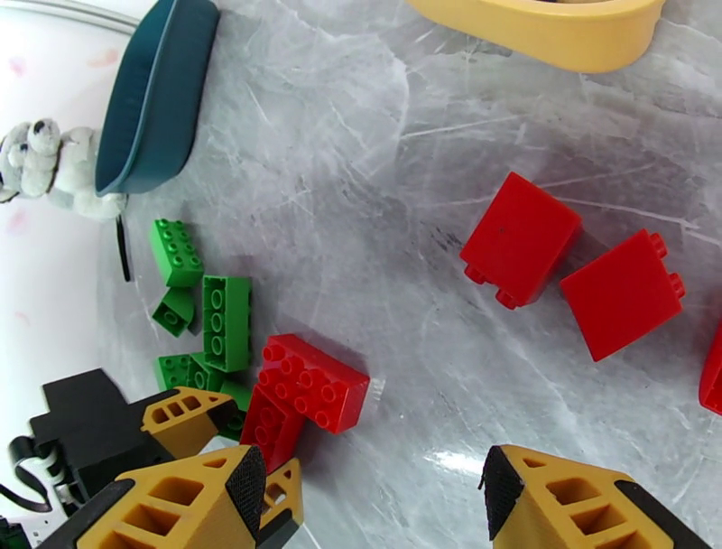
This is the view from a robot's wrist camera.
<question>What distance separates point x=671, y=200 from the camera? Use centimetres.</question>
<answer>The camera sees point x=671, y=200 at a depth of 11.6 cm.</answer>
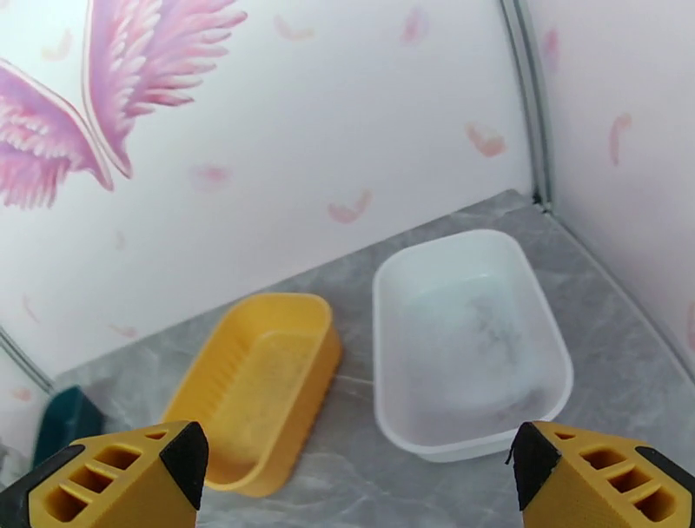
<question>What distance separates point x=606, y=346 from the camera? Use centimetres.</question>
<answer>The camera sees point x=606, y=346 at a depth of 29.8 cm.</answer>
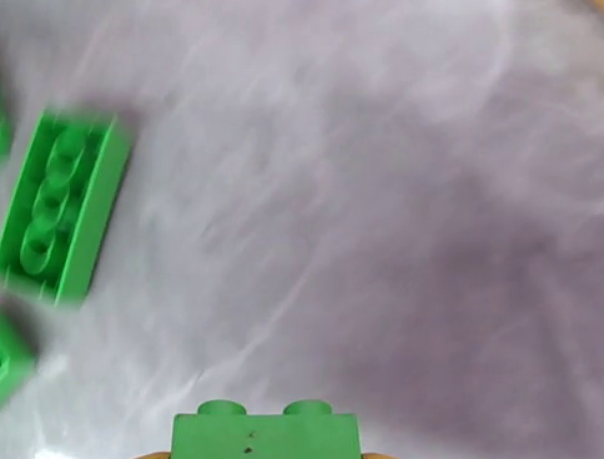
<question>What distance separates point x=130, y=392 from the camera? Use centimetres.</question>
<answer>The camera sees point x=130, y=392 at a depth of 17.4 cm.</answer>
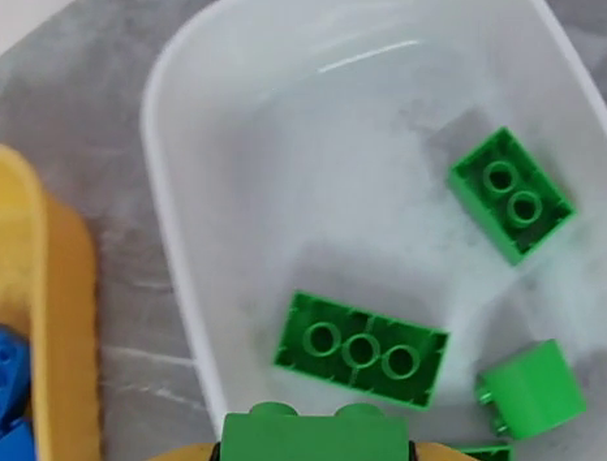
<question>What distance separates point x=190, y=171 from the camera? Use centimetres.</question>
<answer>The camera sees point x=190, y=171 at a depth of 21.5 cm.</answer>
